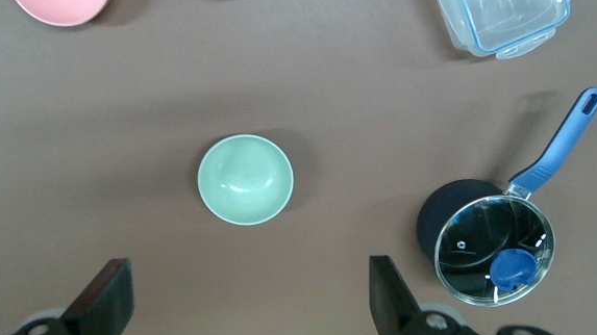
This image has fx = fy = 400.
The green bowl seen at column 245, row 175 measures 13.9 centimetres across.
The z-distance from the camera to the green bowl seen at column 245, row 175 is 61.6 centimetres.
